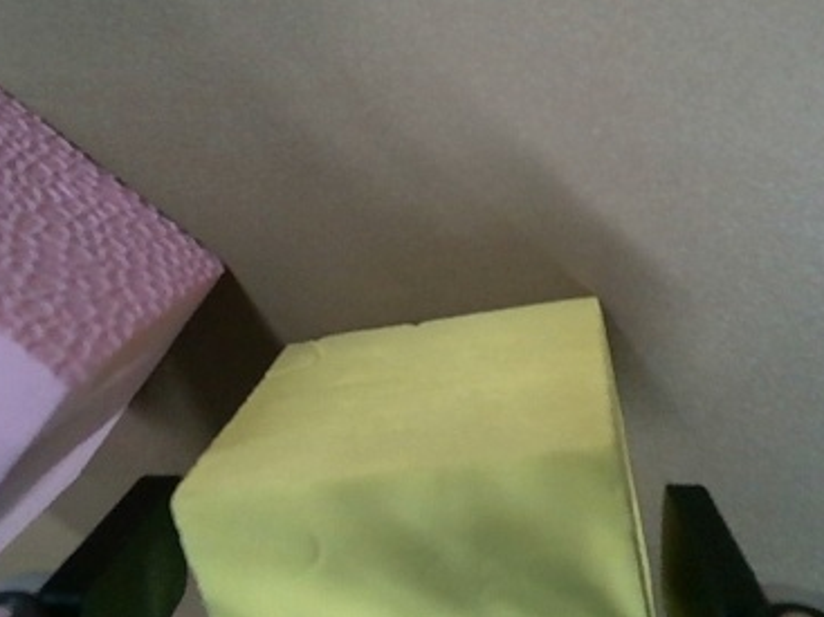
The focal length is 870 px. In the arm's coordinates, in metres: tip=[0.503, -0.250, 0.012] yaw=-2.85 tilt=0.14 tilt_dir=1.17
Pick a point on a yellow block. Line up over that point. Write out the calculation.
Yellow block: at (409, 526)
Where the gripper would land: (423, 533)
Gap right in the picture ≈ 0.005 m
Gap up in the picture ≈ 0.027 m
Picture right, in the arm's axes = (cos(yaw), sin(yaw)) = (cos(-2.85), sin(-2.85)) = (-0.958, -0.287)
Picture up, in the arm's axes = (-sin(yaw), cos(yaw)) = (0.287, -0.958)
Move = gap right × picture right + gap up × picture up = 0.005 × (-0.958, -0.287) + 0.027 × (0.287, -0.958) = (0.003, -0.027) m
Target = tip + move = (0.503, -0.250) + (0.003, -0.027) = (0.506, -0.277) m
Length of the move = √(0.003² + (-0.027)²) = 0.027 m
Lined up before moving (within 0.02 m)? 0.027 ≥ 0.02, so no
